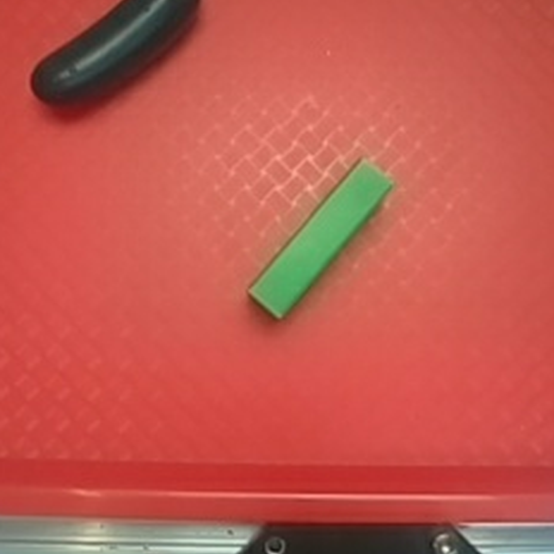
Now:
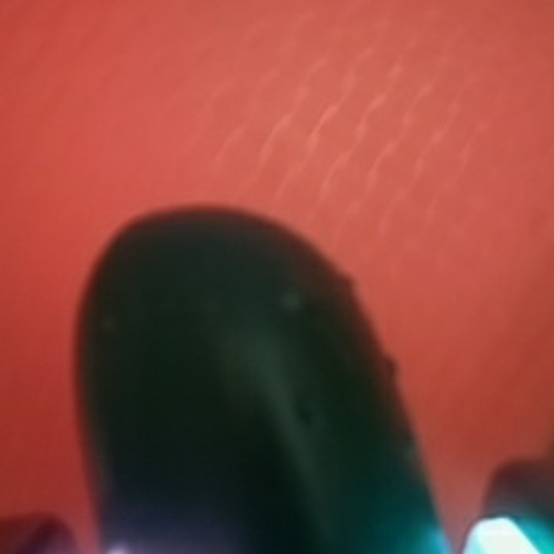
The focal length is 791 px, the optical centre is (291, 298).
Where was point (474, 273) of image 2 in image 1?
[267, 117]
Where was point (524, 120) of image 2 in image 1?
[323, 37]
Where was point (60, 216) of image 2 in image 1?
[30, 14]
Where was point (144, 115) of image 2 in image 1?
out of view
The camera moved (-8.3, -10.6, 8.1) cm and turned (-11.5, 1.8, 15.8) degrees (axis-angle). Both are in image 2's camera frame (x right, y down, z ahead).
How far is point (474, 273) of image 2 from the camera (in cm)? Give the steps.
In image 1: (267, 117)
Lens distortion: small
Without the rotation = (267, 117) rotated by (11.5, -1.8, -15.8) degrees = (165, -41)
Shift in y = -41 - 273 = -314 px
Pixels from centre = -41 - 298 = -339 px
Depth = (focal length * move down - pixels from centre * move ahead) / shift = (791 * (-10.6) - (-339) * 8.1) / (-314) = (-8384.6 - (-2745.9)) / (-314) = -5638.7 / (-314) = 18.0 cm
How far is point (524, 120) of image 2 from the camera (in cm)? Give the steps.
In image 1: (323, 37)
Lens distortion: small
Without the rotation = (323, 37) rotated by (11.5, -1.8, -15.8) degrees = (198, -148)
Shift in x = 198 - 524 = -326 px
Pixels from centre = 198 - 291 = -93 px
Depth = (focal length * move right - pixels from centre * move ahead) / shift = (791 * (-8.3) - (-93) * 8.1) / (-326) = (-6565.3 - (-753.3)) / (-326) = -5812 / (-326) = 17.8 cm
